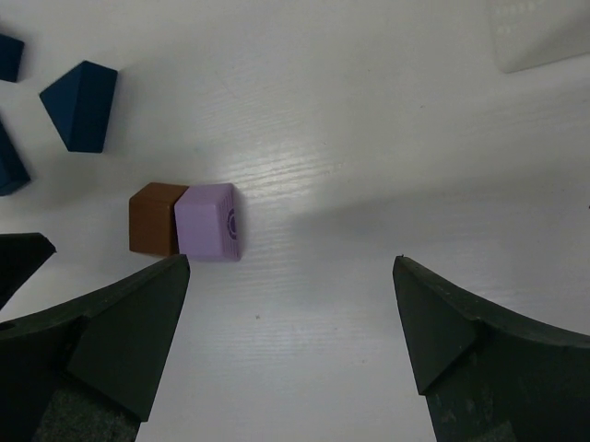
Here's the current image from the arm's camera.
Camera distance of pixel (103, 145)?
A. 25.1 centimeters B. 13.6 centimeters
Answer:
A
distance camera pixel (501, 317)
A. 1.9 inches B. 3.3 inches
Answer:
B
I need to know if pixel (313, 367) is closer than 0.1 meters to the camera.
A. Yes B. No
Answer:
B
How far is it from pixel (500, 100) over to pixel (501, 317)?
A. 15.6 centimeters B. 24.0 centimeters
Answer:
A
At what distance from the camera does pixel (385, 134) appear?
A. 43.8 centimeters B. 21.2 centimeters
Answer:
B
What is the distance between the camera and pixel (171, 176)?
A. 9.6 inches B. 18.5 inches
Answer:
A
